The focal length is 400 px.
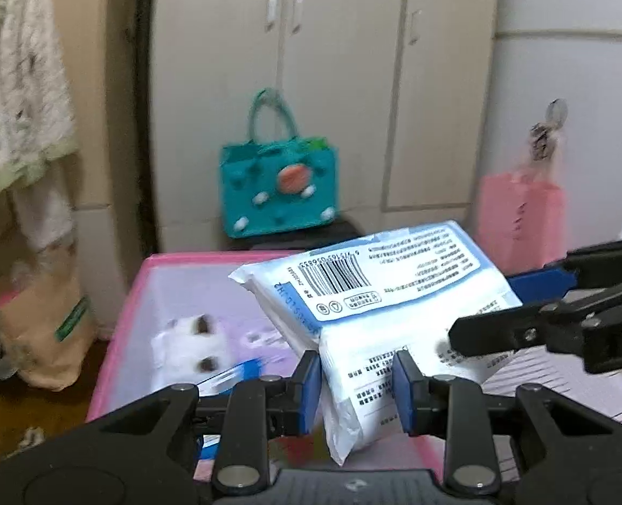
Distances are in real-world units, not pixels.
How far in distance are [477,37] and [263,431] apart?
139.9 centimetres

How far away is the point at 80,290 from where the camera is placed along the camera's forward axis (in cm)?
110.6

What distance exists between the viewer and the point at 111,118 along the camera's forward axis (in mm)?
1102

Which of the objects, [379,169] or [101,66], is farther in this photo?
[379,169]

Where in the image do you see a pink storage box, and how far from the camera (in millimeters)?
(133,311), 333 millimeters

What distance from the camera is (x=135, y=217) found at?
4.403 feet

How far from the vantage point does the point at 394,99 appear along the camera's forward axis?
115.8 cm

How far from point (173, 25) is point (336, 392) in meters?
1.07

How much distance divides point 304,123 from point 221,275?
2.669 feet

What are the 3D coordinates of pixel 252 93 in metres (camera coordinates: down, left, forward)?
(-0.439, 0.168, 1.046)

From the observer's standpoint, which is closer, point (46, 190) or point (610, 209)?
point (610, 209)

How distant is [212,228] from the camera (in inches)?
46.73

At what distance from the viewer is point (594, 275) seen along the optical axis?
0.18 metres

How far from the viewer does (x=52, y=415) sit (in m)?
1.05

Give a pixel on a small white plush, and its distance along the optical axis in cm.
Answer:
[192,343], 35.1 cm

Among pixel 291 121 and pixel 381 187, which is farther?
pixel 381 187

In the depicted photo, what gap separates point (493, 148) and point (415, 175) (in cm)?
29.9

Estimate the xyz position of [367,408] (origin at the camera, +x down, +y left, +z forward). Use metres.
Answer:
(0.060, -0.021, 0.146)

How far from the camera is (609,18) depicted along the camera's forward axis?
66.3 centimetres

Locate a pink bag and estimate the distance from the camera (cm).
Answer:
[521, 225], 103.5 cm

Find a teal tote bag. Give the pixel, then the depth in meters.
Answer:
[278, 187], 0.974 meters
